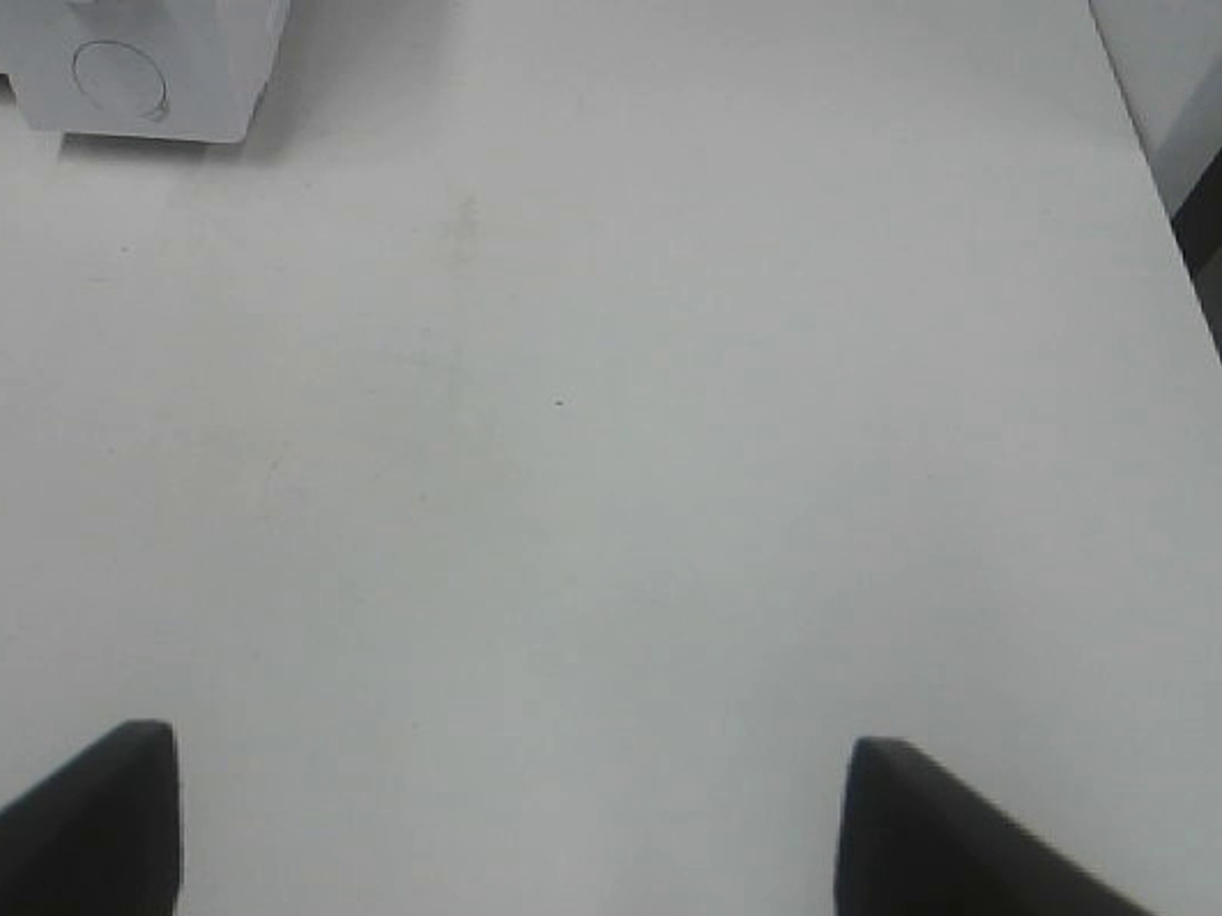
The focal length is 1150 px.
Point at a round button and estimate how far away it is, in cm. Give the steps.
Location: (116, 74)
Edges: (74, 71), (165, 86)
Apparent size = sqrt((165 - 74)^2 + (86 - 71)^2) = 92 px
Physical size: about 3.4 cm
Distance from the camera = focal length * physical size / apparent size = 1150 * 3.4 / 92 = 42.5 cm
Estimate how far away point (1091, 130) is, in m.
0.524
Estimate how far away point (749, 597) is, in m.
0.393
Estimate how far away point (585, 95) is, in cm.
52.6
